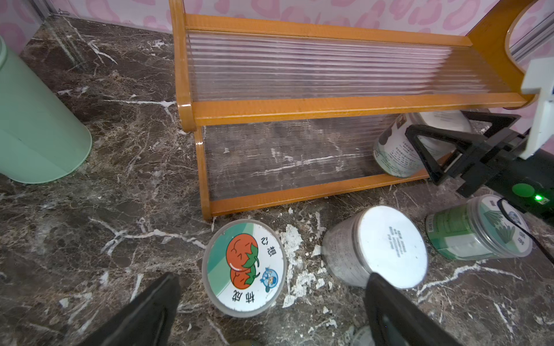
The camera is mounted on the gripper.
1. Quick one: lateral offset from the jaws to the white-lidded container at (398,155), in mm?
right by 195
2. What is the projected distance from the fingertips to the white-lidded container at (398,155) along the approach direction, in mm?
212
